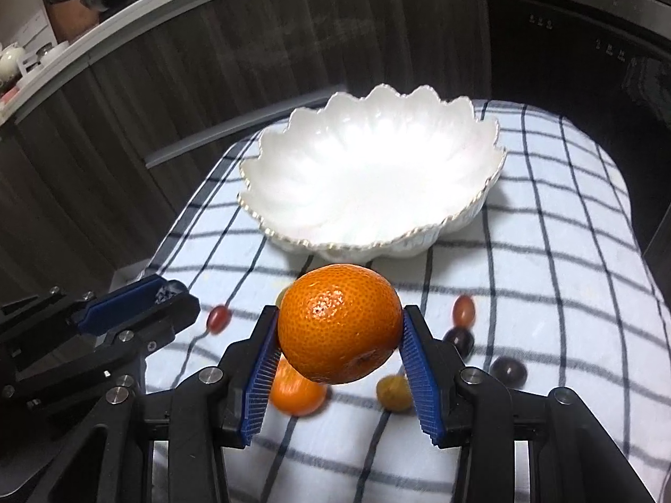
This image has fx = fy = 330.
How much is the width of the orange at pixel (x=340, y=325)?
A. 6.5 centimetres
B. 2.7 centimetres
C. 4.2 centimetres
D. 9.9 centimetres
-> C
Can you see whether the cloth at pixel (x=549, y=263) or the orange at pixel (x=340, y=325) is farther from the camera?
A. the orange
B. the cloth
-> B
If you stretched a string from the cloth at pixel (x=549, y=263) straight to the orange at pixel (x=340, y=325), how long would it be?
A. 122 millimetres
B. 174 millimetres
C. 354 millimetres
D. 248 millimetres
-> D
